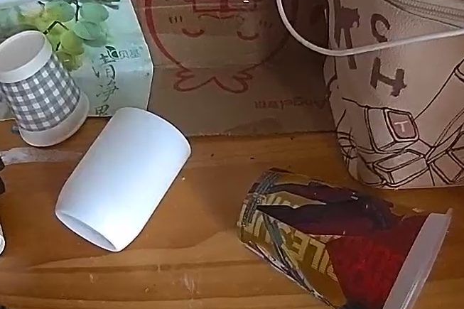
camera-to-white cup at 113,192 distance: 10.9 in
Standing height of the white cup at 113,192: 2.2 in
